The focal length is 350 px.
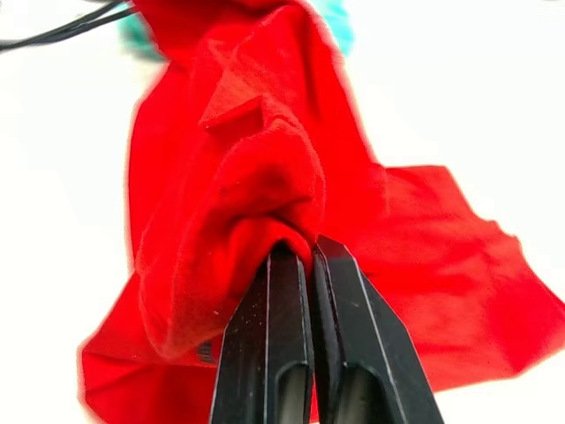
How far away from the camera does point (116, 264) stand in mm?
198

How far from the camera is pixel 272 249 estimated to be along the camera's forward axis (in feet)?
0.253

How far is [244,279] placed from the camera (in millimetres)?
78

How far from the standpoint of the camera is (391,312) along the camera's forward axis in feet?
0.214

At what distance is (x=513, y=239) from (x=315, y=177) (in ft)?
0.597

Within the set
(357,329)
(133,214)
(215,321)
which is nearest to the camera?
(357,329)

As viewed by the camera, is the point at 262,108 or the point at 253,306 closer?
the point at 253,306

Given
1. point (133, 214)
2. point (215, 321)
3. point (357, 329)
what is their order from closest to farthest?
point (357, 329) → point (215, 321) → point (133, 214)

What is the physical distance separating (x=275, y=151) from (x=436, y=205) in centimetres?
17.9

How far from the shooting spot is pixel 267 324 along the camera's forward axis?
6.1 centimetres

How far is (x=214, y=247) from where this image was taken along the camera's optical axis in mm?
78

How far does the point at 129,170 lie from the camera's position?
0.704 ft

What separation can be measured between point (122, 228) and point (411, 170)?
0.652 feet

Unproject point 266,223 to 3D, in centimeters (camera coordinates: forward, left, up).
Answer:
(8.0, 0.4, -0.3)

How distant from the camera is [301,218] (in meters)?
0.084

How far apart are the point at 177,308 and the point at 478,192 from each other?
0.230 m

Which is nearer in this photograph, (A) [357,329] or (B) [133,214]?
(A) [357,329]

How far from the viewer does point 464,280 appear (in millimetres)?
191

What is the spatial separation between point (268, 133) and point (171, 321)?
0.049m

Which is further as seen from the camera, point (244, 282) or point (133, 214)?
point (133, 214)

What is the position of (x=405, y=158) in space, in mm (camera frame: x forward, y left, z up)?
(260, -93, 38)

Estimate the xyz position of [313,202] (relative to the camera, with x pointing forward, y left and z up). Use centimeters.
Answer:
(8.5, -0.8, 0.2)

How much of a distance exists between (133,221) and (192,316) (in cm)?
13.8
